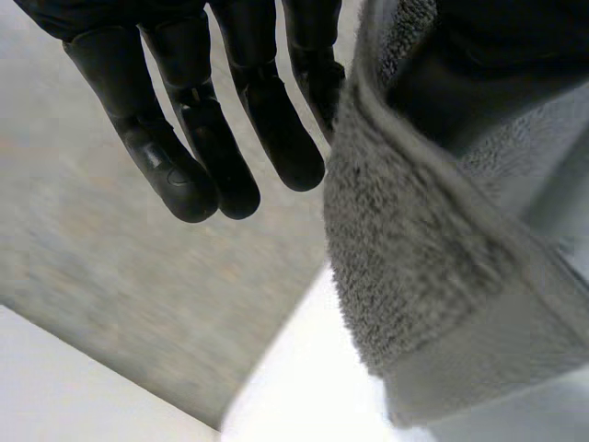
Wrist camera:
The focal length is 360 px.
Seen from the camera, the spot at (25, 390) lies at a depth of 48.7 centimetres.
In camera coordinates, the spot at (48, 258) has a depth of 62.0 centimetres.
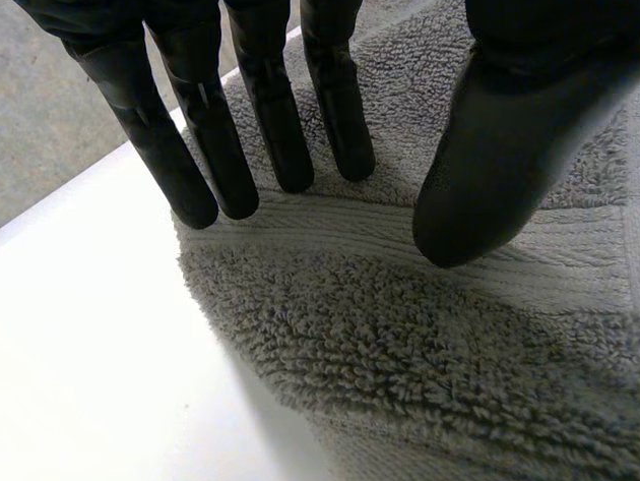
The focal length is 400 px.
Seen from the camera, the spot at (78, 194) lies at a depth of 46.6 centimetres.
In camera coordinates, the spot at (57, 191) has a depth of 58.3 centimetres.
